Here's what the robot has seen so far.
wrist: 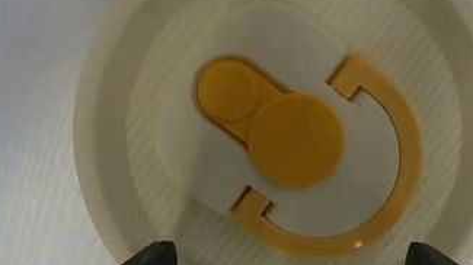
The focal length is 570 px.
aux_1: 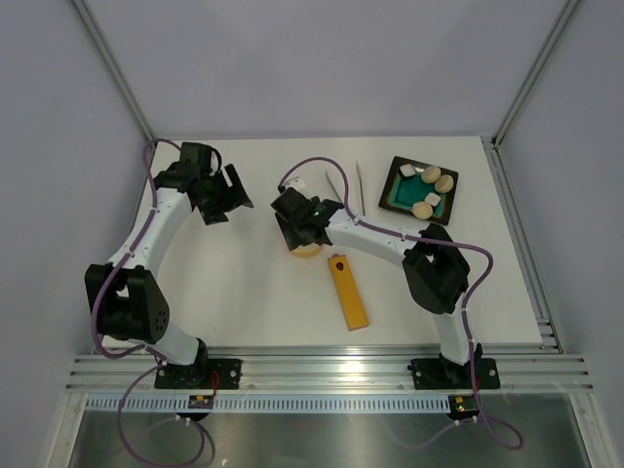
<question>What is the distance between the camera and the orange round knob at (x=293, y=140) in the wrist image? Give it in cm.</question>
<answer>14.6</answer>
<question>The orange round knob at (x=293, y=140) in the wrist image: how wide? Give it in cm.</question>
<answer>2.4</answer>
